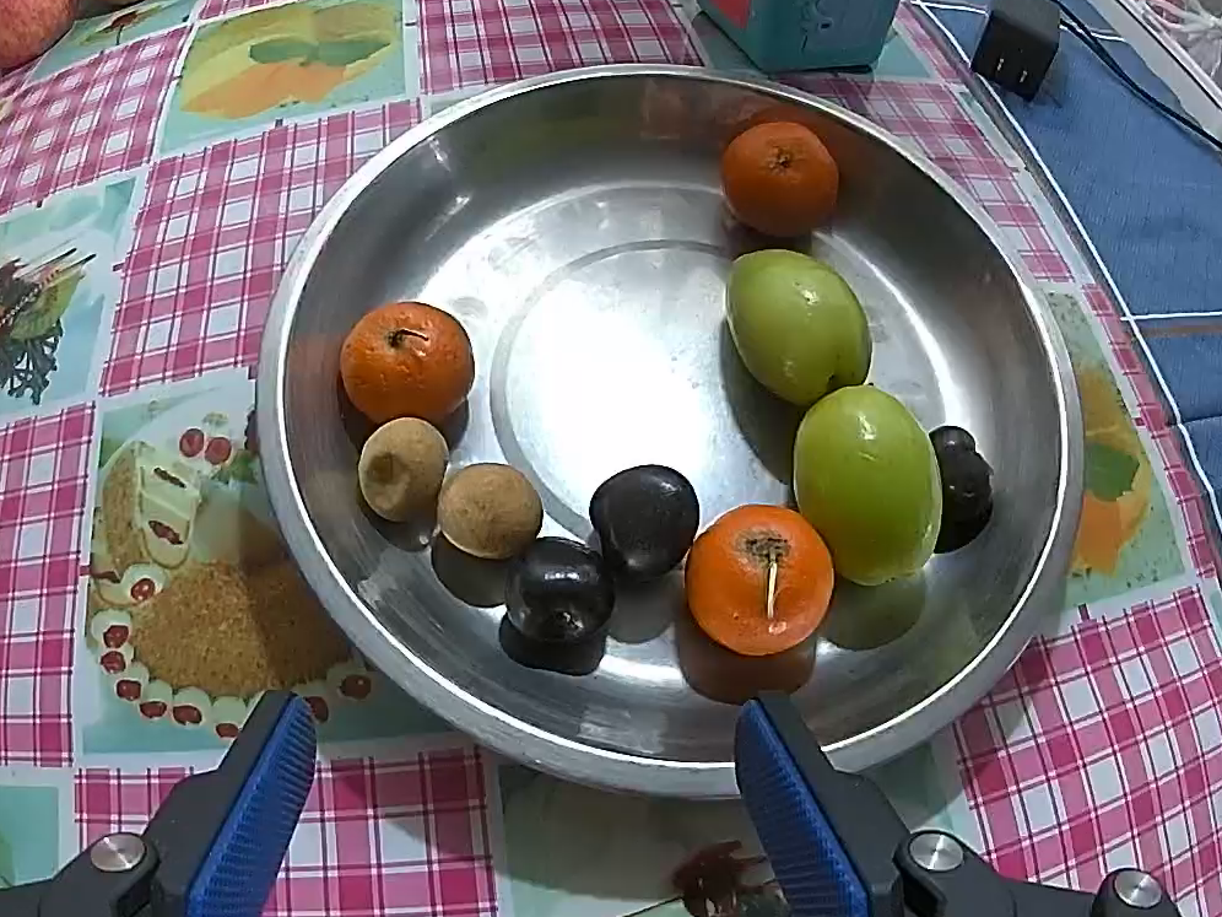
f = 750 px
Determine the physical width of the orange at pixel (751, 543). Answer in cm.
Something like 3.5 cm.

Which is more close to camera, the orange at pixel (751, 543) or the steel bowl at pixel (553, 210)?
The nearer one is the orange.

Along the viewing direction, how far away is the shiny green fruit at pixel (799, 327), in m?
About 0.185 m.

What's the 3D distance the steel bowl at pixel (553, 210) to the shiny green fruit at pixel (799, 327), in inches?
It comes to 4.0 in.

